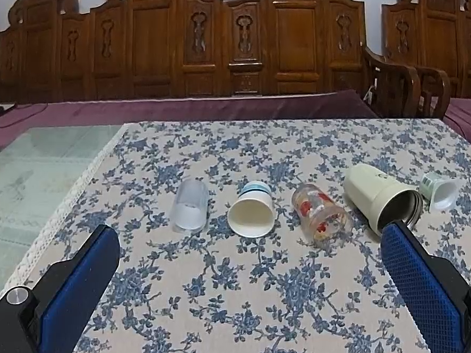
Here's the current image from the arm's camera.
Operator: Where the white paper cup located at column 250, row 214 currently is, that's where the blue floral cloth located at column 220, row 344 should go; what's the move in the camera's left/right, up/down and forward/back directions? No need to be exact.
Robot: 3 centimetres to the right, 12 centimetres up and 17 centimetres forward.
Operator: Relative to the frosted plastic cup located at column 188, row 217, how far left/right, up/down and forward/back is the white paper cup located at column 250, row 214, using the camera's directions? No need to be exact.
Robot: 10 centimetres to the right, 1 centimetre up and 2 centimetres back.
Operator: Based on the photo, is the frosted plastic cup located at column 188, row 217 narrow enough to grip with fingers that open to 2.4 centimetres? Write 1 for yes and 0 for no.
Robot: 0
Operator: Check this for me: is the white paper cup located at column 250, row 214 narrower than 12 centimetres? Write 1 for yes and 0 for no.
Robot: 1
